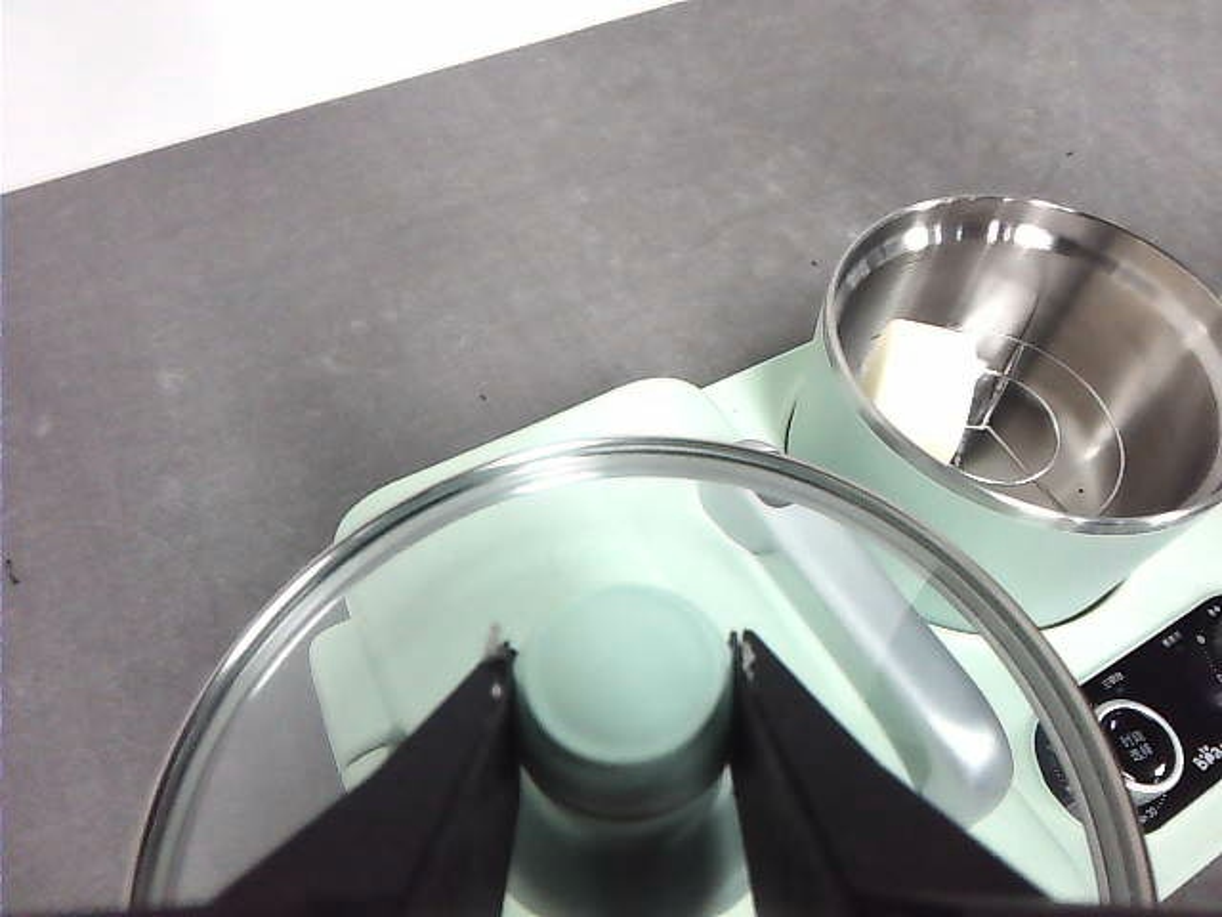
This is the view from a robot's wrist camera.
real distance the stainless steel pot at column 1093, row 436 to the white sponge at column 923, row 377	9 cm.
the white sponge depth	34 cm.
